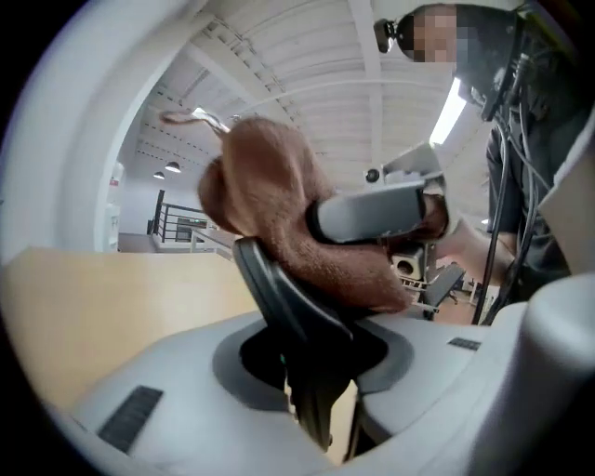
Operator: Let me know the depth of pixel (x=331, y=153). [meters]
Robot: Maybe 2.952m.
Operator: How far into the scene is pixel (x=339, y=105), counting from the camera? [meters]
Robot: Maybe 1.632m.
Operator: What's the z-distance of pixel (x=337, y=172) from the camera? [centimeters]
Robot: 372.2cm, roughly.
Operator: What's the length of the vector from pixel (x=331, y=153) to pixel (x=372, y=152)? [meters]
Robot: Close to 0.947m.
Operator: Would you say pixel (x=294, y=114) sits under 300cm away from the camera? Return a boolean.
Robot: true
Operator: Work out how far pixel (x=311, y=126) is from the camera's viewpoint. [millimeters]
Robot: I'd say 2238mm.
